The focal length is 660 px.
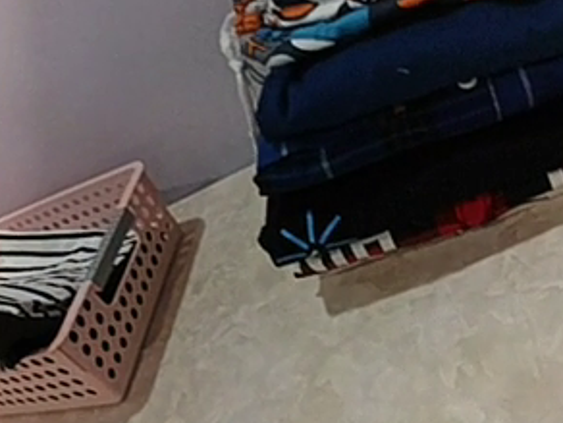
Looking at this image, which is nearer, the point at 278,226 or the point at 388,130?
the point at 388,130

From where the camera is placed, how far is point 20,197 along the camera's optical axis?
0.687 m

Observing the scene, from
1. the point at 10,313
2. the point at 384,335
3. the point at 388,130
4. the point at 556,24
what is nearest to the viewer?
the point at 556,24

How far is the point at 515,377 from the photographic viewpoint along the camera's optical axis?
33.3cm

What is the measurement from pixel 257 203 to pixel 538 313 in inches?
11.65

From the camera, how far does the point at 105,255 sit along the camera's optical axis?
48.8 centimetres

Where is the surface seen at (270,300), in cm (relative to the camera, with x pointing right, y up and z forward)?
(-0.8, -6.6, 48.5)

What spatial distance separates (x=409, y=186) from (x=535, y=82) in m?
0.097

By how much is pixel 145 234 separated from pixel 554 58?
36.3cm

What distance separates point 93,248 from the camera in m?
0.622

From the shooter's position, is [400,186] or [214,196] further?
[214,196]

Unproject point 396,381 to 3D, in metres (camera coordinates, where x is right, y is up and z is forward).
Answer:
(0.067, -0.100, 0.375)

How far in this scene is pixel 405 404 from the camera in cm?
36.0

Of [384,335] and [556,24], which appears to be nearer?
[556,24]

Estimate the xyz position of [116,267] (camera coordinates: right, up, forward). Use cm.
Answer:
(-13.4, -4.6, 52.2)

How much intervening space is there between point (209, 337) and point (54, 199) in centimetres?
24.2

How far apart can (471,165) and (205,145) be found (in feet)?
1.087

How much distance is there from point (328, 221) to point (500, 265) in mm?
111

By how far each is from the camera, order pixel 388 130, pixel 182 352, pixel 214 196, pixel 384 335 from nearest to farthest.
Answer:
pixel 388 130
pixel 384 335
pixel 182 352
pixel 214 196

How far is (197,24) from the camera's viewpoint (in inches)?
22.51

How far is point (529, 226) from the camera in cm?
40.3

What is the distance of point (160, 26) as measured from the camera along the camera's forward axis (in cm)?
57.2

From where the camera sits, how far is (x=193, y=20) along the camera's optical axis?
569mm
